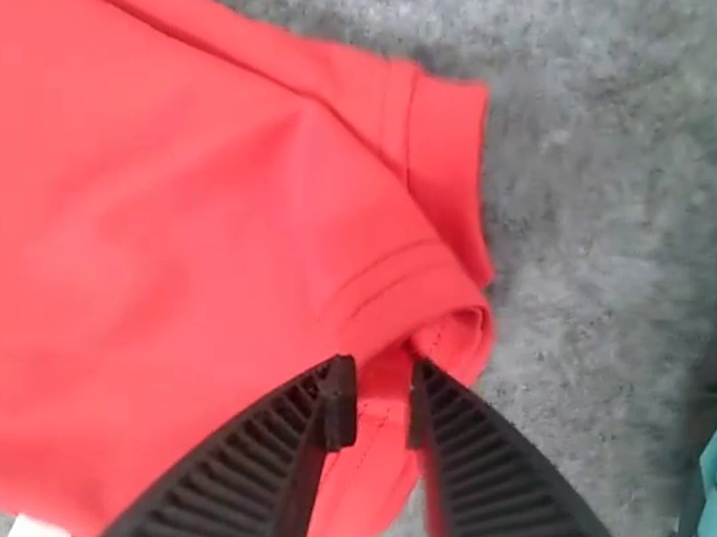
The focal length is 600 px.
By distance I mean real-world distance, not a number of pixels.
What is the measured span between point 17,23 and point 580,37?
15.1cm

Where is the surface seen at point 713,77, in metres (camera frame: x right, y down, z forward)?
(0.101, -0.055, 0.166)

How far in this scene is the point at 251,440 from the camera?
0.338 feet

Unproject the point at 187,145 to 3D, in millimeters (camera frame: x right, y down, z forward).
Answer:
(-44, -32, 160)

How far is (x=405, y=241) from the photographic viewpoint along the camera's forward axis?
0.150 meters

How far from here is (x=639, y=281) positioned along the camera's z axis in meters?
0.178

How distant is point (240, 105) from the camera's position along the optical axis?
158 millimetres

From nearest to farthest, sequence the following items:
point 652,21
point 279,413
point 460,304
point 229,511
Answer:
point 229,511, point 279,413, point 460,304, point 652,21

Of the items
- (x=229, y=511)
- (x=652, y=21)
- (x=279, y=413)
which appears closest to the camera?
(x=229, y=511)

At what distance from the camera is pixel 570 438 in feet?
0.619

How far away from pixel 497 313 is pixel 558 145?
54 millimetres

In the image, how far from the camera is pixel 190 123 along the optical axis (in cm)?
15.9

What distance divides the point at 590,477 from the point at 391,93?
0.137m

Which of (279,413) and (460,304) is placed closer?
(279,413)

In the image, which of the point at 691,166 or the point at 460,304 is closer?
the point at 460,304

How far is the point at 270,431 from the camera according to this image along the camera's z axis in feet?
0.355

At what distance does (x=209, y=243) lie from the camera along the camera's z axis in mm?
167

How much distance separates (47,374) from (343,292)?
3.55 inches

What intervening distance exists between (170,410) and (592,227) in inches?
5.32

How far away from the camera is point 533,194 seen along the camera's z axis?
6.93 inches

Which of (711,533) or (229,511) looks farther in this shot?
(711,533)

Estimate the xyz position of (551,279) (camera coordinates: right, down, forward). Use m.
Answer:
(0.059, 0.003, 0.180)
